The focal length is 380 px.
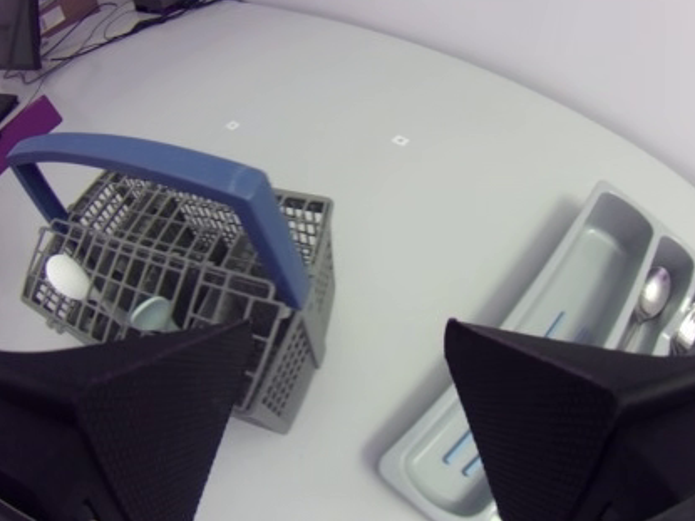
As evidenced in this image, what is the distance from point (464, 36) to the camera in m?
0.56

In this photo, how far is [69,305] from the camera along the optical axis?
0.21m

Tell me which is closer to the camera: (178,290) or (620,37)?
(178,290)

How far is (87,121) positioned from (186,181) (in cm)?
62.2

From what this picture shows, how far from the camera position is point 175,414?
6.5 centimetres

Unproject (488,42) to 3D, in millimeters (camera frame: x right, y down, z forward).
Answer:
(241, -368, 541)

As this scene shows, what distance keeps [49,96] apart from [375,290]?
2.966 ft

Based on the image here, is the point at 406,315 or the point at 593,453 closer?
the point at 593,453

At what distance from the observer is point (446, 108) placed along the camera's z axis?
500mm

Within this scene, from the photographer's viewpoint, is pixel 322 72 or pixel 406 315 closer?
pixel 406 315

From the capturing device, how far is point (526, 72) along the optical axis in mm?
534

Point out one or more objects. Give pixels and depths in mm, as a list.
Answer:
- basket [176,267]: 217 mm
- organizer [580,310]: 323 mm

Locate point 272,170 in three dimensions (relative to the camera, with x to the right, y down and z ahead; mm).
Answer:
(-91, -108, 443)

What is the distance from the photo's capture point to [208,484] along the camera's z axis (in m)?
0.26

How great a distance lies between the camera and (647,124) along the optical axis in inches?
17.16

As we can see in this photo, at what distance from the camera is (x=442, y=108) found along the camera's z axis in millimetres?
500

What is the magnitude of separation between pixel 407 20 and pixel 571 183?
0.44 m

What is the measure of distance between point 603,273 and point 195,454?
16.11 inches
